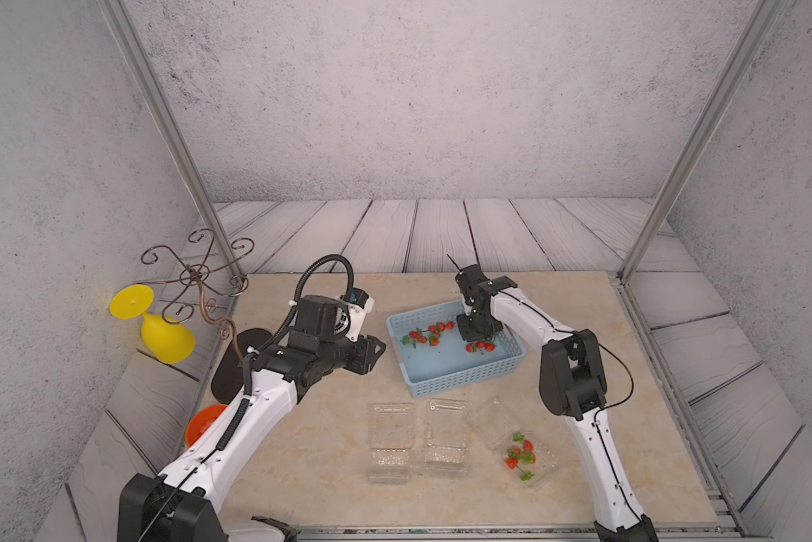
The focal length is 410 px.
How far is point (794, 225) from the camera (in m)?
0.72
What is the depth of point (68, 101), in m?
0.65
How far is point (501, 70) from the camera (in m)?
0.85
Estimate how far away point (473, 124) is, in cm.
93.4
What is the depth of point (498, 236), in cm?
117.2
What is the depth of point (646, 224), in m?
1.12
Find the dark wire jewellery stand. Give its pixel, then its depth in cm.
(198, 272), 80.2 cm
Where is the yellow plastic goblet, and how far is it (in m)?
(167, 337), 0.793 m
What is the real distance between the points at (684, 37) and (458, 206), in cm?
56.8
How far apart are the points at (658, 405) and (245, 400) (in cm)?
91.6
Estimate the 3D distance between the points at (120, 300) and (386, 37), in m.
0.71
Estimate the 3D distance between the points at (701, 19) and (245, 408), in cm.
104.9
